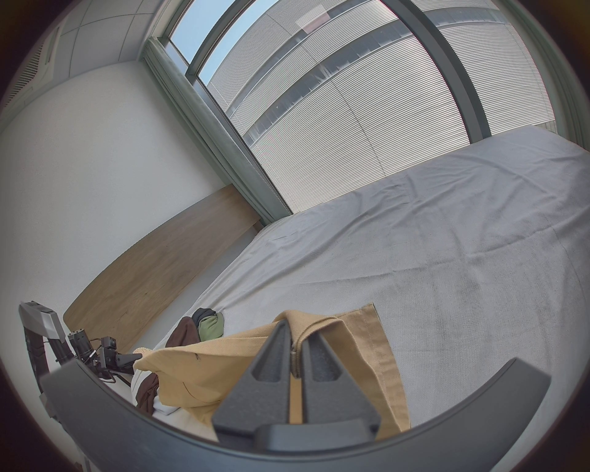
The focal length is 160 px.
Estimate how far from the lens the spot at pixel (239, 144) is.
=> 1.095 m.
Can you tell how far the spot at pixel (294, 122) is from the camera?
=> 0.901 m.
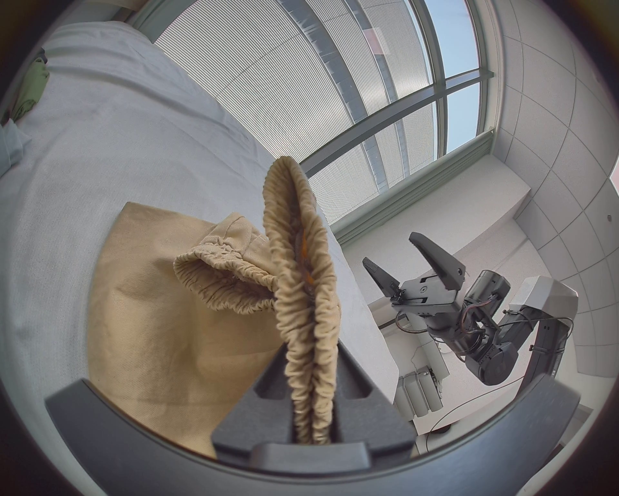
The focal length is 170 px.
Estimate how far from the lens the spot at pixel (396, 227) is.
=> 1.854 m.
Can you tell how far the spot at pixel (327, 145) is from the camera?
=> 1.219 m.
